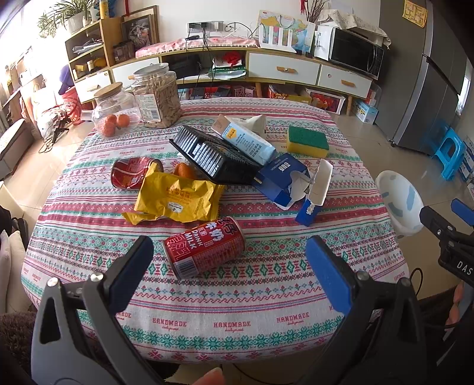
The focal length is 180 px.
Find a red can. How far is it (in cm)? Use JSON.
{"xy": [203, 248], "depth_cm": 17.9}
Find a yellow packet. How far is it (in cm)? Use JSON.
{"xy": [178, 198], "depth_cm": 24.7}
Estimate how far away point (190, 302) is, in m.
0.18
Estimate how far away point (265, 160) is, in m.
0.28
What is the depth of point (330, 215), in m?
0.26
